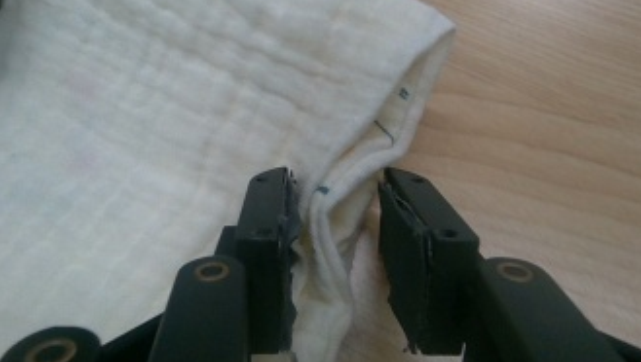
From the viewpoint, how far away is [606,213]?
12.1 centimetres

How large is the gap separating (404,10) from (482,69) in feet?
0.18

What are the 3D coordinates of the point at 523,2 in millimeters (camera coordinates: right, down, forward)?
(72, -64, 155)

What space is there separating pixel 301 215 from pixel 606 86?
113 mm

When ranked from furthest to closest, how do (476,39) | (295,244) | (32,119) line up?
(476,39) → (32,119) → (295,244)

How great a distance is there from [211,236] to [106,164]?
3.8cm

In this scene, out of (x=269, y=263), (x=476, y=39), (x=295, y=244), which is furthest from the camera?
(x=476, y=39)

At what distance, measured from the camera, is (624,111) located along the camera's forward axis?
13.5 centimetres

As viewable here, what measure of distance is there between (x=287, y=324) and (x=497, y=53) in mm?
117

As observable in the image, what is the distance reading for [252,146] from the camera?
10.6cm

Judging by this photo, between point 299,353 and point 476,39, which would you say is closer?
point 299,353

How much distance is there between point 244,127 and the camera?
4.28 inches

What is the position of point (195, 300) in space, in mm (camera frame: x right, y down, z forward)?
(-18, 17, 60)

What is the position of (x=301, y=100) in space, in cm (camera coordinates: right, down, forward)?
(-0.5, -2.0, 10.6)

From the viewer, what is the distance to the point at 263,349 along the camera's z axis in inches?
2.91

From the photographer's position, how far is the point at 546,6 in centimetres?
15.4

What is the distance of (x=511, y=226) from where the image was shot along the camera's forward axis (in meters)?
0.12

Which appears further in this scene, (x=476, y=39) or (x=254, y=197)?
(x=476, y=39)

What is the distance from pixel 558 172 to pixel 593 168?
10 millimetres

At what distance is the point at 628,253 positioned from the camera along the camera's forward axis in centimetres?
11.6

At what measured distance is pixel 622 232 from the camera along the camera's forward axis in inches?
4.68

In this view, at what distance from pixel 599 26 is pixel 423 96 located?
0.309 ft

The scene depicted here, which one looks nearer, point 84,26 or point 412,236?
point 412,236
